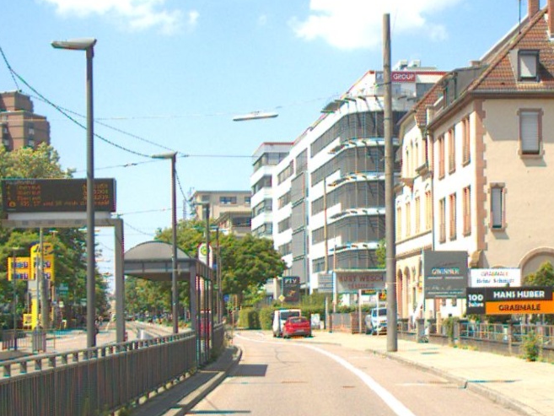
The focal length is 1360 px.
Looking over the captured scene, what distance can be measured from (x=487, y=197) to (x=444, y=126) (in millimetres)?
8907

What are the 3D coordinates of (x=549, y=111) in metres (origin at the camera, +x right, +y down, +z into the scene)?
(13.17, -4.43, 65.57)

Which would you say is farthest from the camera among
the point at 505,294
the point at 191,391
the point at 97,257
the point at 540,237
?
the point at 540,237

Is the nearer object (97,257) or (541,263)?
(97,257)

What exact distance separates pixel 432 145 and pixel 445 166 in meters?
4.35

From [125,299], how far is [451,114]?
2036 inches

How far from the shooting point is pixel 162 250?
108ft

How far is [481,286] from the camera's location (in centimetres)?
5457

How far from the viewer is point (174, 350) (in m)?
27.3

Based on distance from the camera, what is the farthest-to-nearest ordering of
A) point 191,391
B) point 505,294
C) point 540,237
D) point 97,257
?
point 540,237
point 505,294
point 191,391
point 97,257

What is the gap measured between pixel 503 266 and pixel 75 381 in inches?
2027

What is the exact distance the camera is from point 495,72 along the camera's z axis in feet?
218

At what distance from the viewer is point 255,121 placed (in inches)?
2054

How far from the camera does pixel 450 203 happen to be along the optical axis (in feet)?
236

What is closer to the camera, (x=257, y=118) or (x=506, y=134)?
(x=257, y=118)

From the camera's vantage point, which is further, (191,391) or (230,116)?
(230,116)

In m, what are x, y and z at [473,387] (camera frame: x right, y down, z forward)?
(3.99, 3.47, 27.35)

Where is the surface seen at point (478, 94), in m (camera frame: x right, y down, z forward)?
(9.66, -5.13, 65.12)

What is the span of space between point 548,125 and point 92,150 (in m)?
50.6

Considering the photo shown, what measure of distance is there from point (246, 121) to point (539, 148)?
19.2 m

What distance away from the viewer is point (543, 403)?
21.4 m

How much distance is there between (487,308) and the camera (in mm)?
51946

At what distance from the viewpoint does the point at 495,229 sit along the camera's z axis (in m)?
64.9
